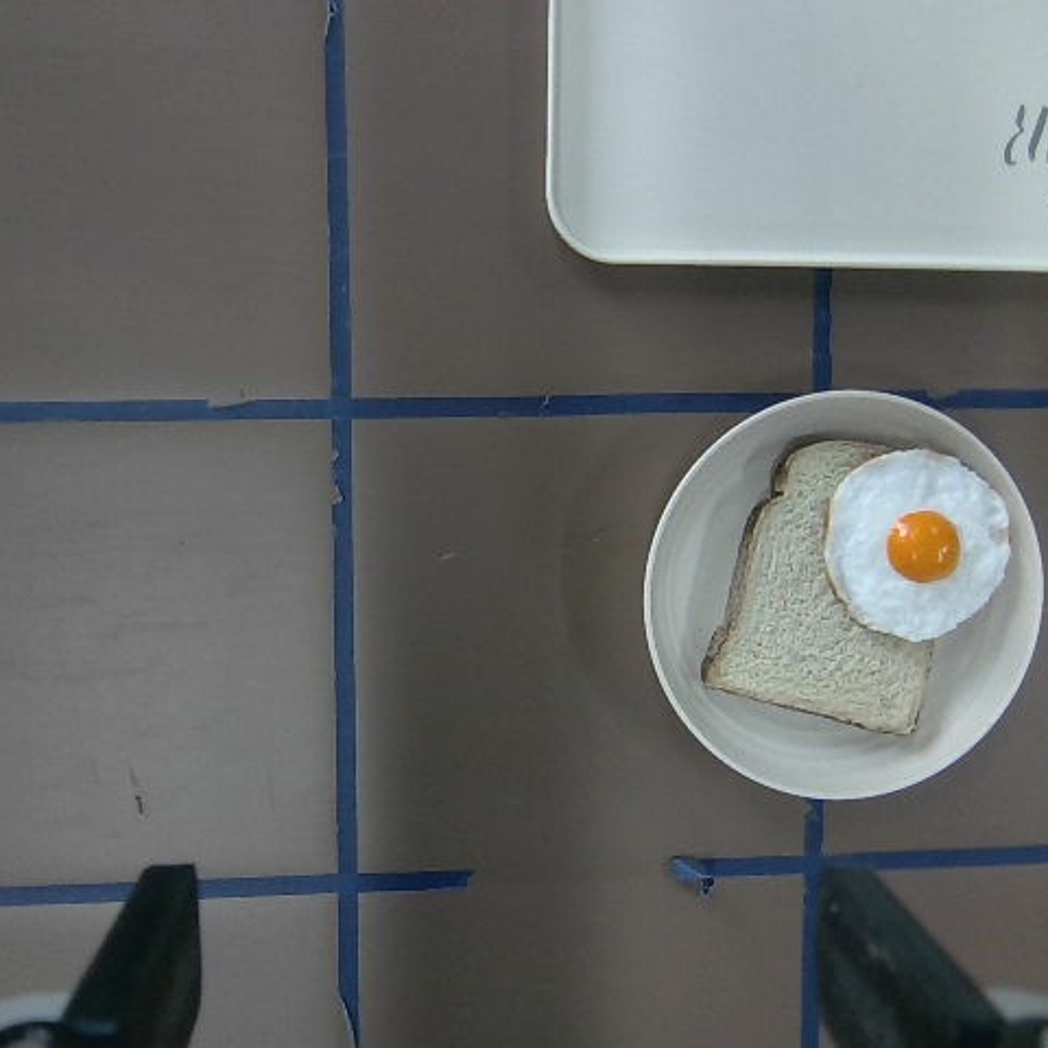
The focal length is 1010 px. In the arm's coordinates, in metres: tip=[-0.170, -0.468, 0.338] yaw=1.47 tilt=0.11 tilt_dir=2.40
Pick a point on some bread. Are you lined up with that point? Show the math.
Bread: pixel (791, 649)
Going straight down, the gripper lands at: (407, 628)
Gap right in the image: about 0.185 m
Gap up in the image: about -0.011 m
Image right, in the arm's axes = (cos(yaw), sin(yaw)) = (cos(1.47), sin(1.47)) = (0.101, 0.995)
Image up, in the arm's axes = (-sin(yaw), cos(yaw)) = (-0.995, 0.101)
Move = gap right * image right + gap up * image up = 0.185 * (0.101, 0.995) + (-0.011) * (-0.995, 0.101) = (0.030, 0.183) m
New position = tip + move = (-0.170, -0.468) + (0.030, 0.183) = (-0.140, -0.285) m
Distance to move = sqrt(0.030^2 + 0.183^2) = 0.185 m
Lined up (within 0.02 m)? 0.185 >= 0.02, so no
